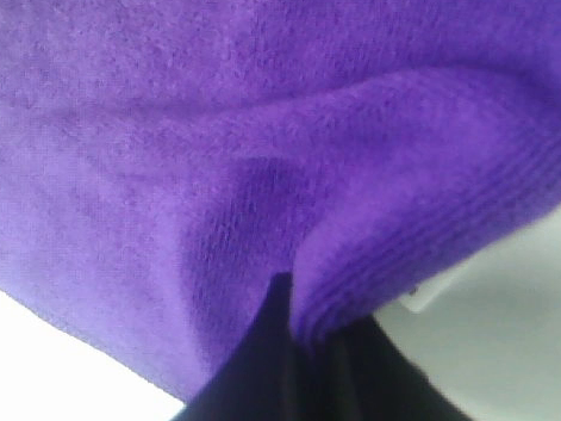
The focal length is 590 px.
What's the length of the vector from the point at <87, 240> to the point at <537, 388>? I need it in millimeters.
They're about 110 millimetres apart.

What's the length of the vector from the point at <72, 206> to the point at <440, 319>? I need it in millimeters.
They're about 98 millimetres apart.

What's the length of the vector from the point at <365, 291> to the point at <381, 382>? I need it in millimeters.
They're about 20 millimetres apart.

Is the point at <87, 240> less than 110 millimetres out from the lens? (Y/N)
N.

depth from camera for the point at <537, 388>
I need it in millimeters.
The point at <537, 388> sits about 102 millimetres away.

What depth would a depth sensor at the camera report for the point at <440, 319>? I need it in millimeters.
Estimated at 109 millimetres.

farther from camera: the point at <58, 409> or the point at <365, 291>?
The point at <58, 409>, it's more distant.

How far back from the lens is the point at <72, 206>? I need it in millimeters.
157 millimetres or so.

